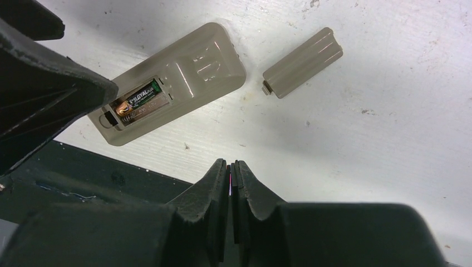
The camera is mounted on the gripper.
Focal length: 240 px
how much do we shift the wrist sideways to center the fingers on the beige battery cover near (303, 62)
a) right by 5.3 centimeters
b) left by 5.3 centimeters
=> a
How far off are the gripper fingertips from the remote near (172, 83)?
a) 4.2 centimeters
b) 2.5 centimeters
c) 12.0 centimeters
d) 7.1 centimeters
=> d
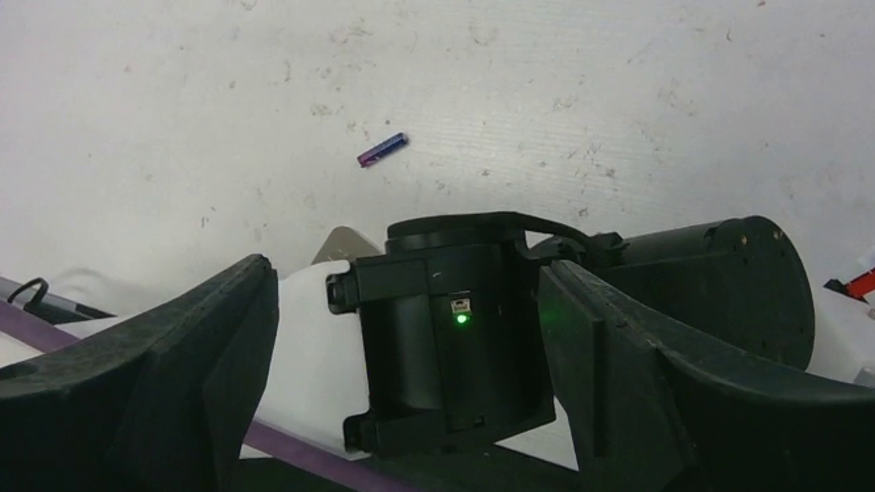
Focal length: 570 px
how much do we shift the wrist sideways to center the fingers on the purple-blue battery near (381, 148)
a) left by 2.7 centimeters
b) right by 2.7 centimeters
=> a
